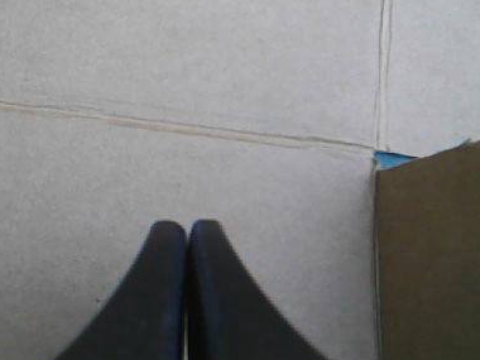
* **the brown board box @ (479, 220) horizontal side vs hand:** Right
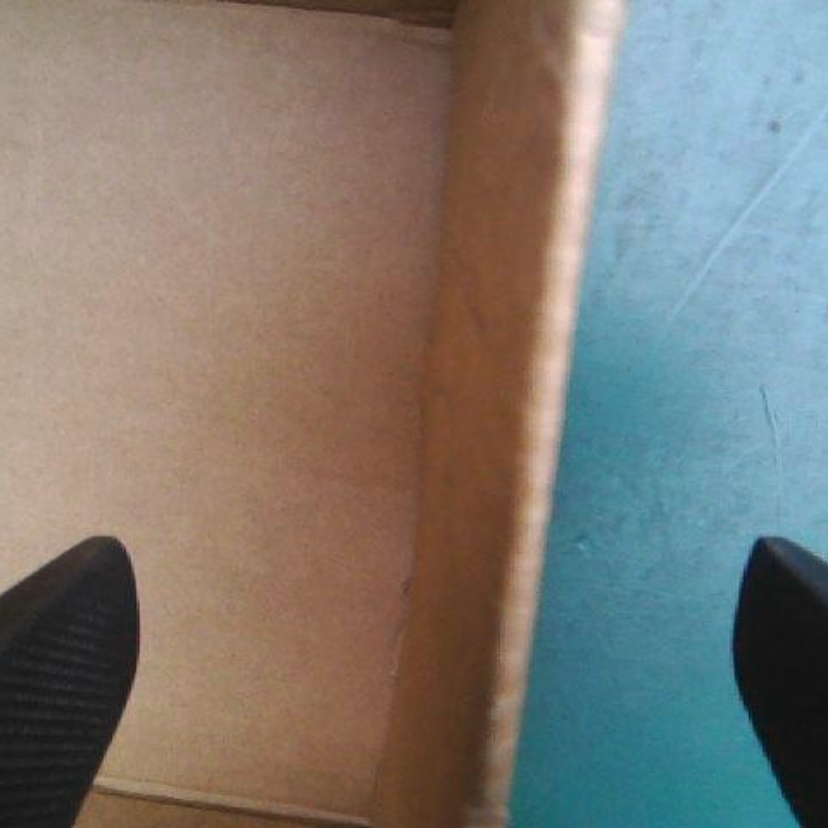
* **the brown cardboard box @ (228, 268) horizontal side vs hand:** Left
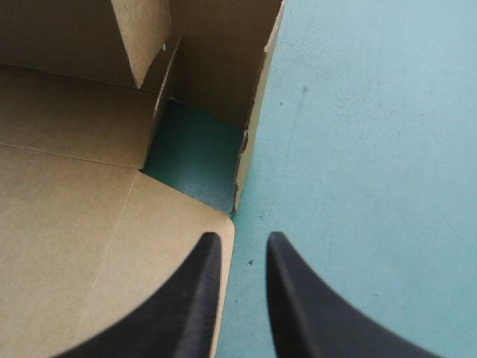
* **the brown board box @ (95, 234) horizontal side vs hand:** Left
